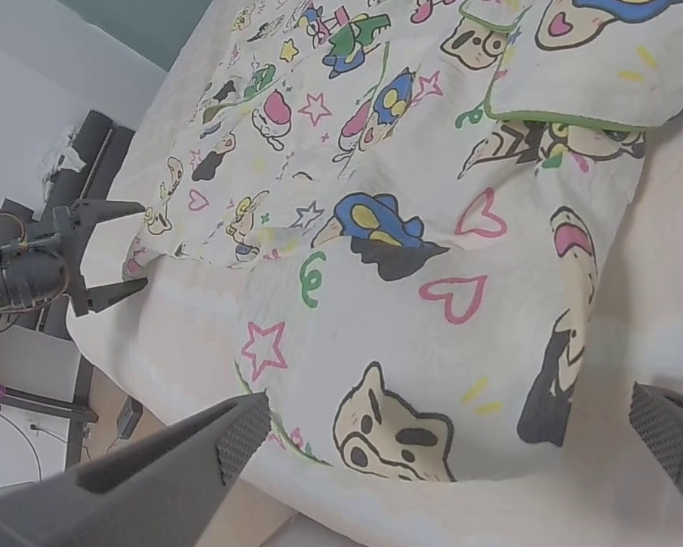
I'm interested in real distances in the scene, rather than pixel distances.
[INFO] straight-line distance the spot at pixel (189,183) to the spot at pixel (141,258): 123 mm
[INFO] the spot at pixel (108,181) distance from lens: 2028 mm
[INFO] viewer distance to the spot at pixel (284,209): 241 mm
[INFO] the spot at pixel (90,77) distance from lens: 1933 mm
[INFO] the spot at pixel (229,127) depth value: 348 mm
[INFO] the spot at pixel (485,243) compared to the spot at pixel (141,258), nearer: The spot at pixel (485,243)
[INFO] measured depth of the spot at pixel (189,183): 355 mm
